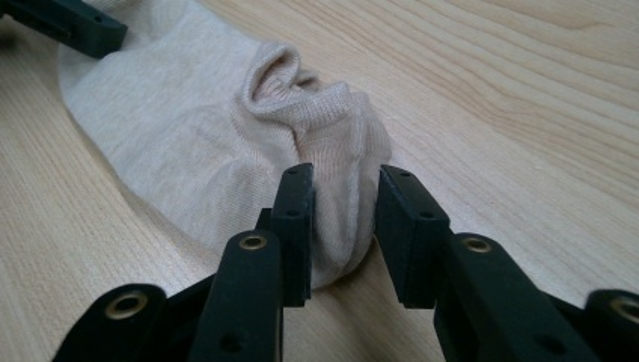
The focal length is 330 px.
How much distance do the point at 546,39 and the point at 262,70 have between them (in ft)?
0.427

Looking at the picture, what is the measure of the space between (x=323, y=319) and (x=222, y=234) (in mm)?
41

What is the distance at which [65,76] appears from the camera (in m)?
0.154

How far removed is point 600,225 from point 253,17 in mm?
179

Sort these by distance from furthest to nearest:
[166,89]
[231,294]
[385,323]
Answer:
[166,89], [385,323], [231,294]

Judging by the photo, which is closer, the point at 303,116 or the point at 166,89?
the point at 303,116

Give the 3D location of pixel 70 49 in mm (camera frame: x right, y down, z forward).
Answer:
(-119, -63, 156)

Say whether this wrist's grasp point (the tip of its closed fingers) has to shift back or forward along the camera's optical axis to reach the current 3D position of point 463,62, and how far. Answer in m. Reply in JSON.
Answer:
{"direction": "forward", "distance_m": 0.035}

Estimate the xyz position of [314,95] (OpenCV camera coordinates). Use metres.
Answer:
(-0.002, -0.028, 0.109)

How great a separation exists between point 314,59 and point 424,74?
52 millimetres

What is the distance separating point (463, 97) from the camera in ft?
0.452

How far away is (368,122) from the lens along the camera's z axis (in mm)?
107

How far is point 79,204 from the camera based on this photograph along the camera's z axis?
13.1 cm

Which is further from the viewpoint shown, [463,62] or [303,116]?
[463,62]

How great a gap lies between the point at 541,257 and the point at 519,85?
0.244 feet

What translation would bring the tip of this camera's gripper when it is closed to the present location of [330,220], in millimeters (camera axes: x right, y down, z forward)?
(-6, 5, -21)

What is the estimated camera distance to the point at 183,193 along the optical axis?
10.6 cm

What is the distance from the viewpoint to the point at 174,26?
0.152 meters

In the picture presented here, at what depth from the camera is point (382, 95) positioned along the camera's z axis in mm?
143

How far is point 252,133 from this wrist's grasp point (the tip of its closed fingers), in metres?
0.040

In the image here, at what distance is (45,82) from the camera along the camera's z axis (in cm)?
16.6

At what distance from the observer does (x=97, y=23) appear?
0.133 meters

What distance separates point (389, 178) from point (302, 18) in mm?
122

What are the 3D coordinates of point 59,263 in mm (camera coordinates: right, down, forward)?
(-96, 30, 120)

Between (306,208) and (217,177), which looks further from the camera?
(217,177)

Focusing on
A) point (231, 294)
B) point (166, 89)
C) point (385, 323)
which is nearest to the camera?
point (231, 294)

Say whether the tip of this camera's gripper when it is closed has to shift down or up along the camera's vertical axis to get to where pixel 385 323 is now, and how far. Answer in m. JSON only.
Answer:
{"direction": "down", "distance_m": 0.037}
